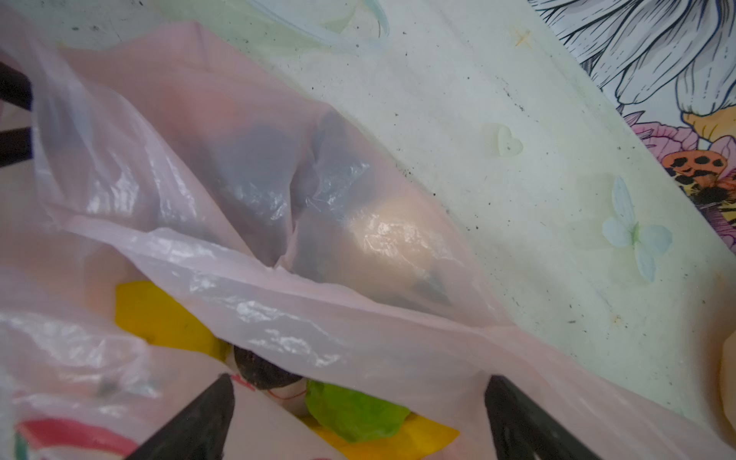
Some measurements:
Of the point at (506, 393) and the point at (580, 277), the camera is closer to the point at (506, 393).
Measured point to point, the point at (595, 95) and the point at (646, 48) are 0.057 m apart.
The point at (380, 53) is at a depth of 0.253 m.
Of the point at (428, 52) and the point at (595, 95), the camera is closer to the point at (428, 52).
Seen from the camera, the point at (561, 231) lies at a depth of 0.275 m.
The real-world distance between the point at (561, 231) and the point at (380, 53) is approximately 0.255 m.
The point at (646, 48) has a depth from the camera of 0.300 m.
